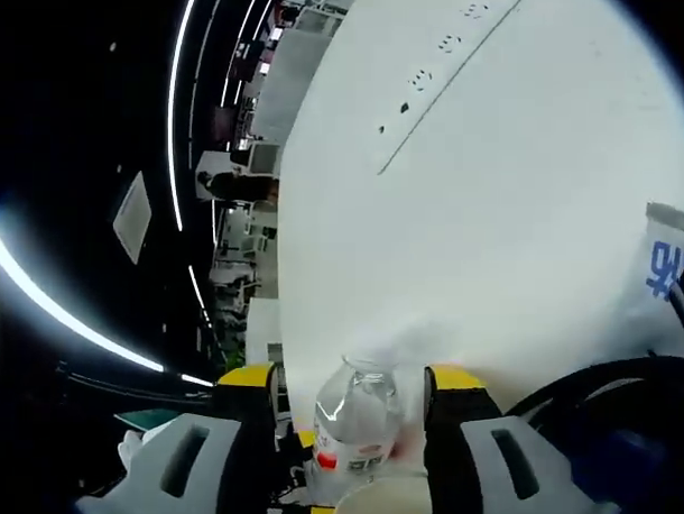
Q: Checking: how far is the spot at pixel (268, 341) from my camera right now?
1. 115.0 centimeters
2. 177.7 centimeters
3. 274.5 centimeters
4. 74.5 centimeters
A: 2. 177.7 centimeters
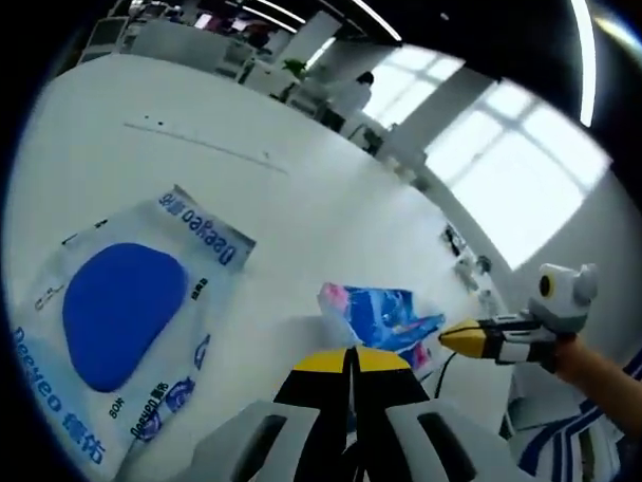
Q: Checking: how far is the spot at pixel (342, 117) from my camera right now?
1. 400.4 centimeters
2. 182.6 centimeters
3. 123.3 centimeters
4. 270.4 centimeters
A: 4. 270.4 centimeters
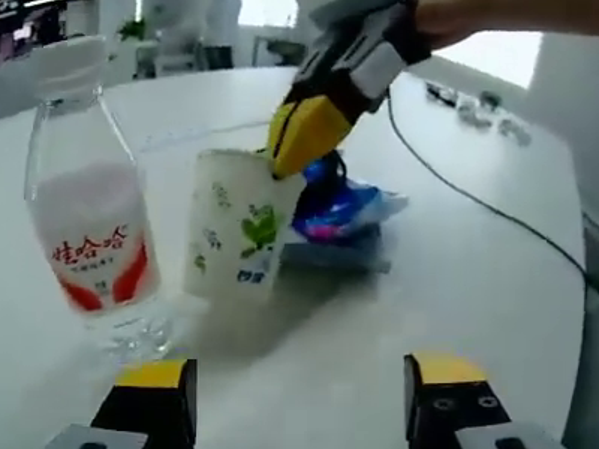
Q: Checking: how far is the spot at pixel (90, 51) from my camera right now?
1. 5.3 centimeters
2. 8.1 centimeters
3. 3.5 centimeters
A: 2. 8.1 centimeters
